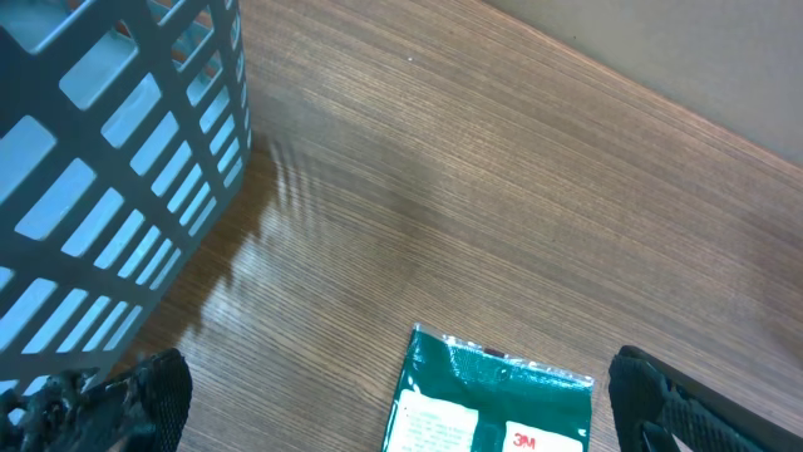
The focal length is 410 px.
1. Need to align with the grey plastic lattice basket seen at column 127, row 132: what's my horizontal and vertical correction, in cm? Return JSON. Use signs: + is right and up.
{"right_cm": -10, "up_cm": 4}
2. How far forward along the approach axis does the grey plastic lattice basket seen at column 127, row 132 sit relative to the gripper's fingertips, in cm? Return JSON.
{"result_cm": 7}
